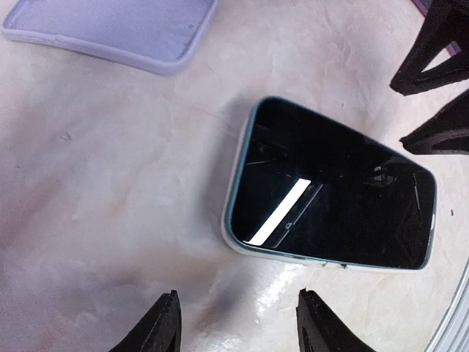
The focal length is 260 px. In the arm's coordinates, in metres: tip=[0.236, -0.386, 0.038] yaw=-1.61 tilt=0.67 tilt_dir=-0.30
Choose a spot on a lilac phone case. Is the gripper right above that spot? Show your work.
Lilac phone case: at (154, 36)
Spot straight below the gripper: (226, 287)
Gap right in the image ~ -0.044 m
Gap up in the image ~ 0.140 m
Image right, in the arm's axes = (cos(yaw), sin(yaw)) = (cos(-1.61), sin(-1.61)) = (-0.039, -0.999)
Image up, in the arm's axes = (-sin(yaw), cos(yaw)) = (0.999, -0.039)
Move = gap right * image right + gap up * image up = -0.044 * (-0.039, -0.999) + 0.140 * (0.999, -0.039) = (0.142, 0.038) m
Target = tip + move = (0.236, -0.386) + (0.142, 0.038) = (0.378, -0.348) m
Length of the move = sqrt(0.142**2 + 0.038**2) = 0.147 m
Lined up (within 0.02 m)? 0.147 >= 0.02, so no
